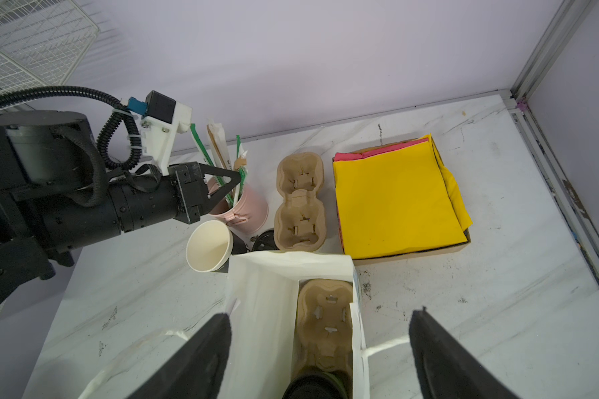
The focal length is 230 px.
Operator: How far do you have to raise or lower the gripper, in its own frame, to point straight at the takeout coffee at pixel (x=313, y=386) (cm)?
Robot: down by 23.1 centimeters
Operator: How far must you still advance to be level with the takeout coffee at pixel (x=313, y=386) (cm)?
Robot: about 8.4 centimeters
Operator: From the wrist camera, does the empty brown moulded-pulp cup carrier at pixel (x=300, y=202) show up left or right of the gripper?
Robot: left
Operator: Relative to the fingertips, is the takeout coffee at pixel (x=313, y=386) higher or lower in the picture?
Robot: lower
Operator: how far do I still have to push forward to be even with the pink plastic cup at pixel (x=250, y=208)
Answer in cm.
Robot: about 34.0 centimeters
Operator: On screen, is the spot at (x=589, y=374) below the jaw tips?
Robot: yes
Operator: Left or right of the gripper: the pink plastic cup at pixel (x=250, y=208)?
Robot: left
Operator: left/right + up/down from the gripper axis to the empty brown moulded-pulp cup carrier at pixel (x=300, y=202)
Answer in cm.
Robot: left by 3.0 centimeters, then down by 13.5 centimeters
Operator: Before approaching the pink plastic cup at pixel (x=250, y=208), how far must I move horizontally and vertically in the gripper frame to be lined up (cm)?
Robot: left by 13.3 centimeters, then down by 14.6 centimeters
